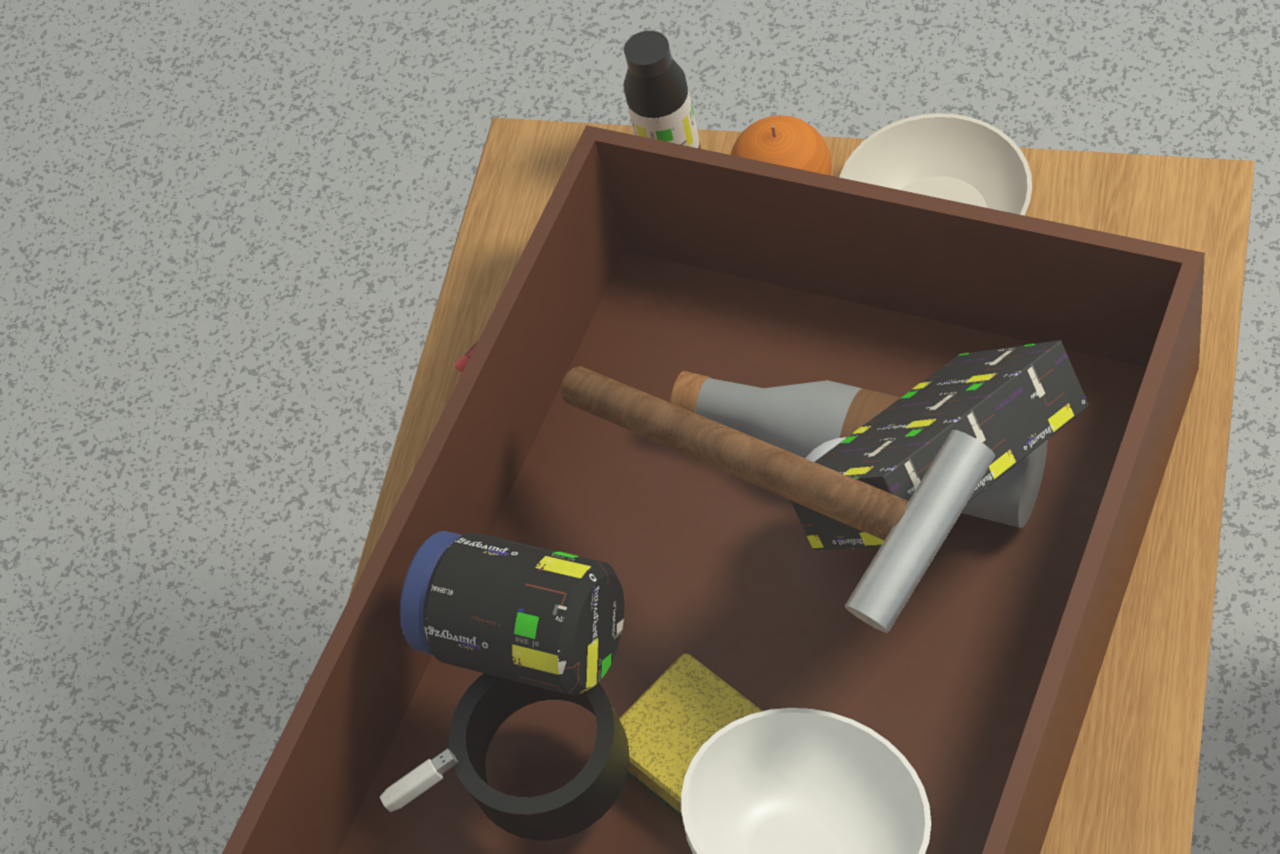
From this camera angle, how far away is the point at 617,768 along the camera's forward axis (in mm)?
1408

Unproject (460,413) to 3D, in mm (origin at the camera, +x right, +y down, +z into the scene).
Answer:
(-107, -8, 1482)

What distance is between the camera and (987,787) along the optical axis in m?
1.422

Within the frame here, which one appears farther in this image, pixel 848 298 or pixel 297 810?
pixel 848 298

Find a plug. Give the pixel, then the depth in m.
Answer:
[417, 781], 1.392 m

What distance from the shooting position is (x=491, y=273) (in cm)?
168.9

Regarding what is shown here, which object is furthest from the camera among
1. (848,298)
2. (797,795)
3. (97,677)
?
(97,677)

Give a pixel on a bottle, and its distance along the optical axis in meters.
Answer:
(658, 91), 1.636 meters

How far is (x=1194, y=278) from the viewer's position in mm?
1450

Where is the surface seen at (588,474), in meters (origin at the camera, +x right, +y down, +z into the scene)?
(-0.033, 0.030, 1.583)

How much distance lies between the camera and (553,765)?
4.833ft

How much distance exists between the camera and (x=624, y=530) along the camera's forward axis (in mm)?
1555

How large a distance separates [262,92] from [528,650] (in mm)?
1527

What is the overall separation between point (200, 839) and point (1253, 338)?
1095 millimetres

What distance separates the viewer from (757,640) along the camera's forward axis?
1.498m

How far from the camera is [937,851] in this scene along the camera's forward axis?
55.31 inches

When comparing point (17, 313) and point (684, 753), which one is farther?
point (17, 313)

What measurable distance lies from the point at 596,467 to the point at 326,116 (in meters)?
1.233

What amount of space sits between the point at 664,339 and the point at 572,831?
0.365m
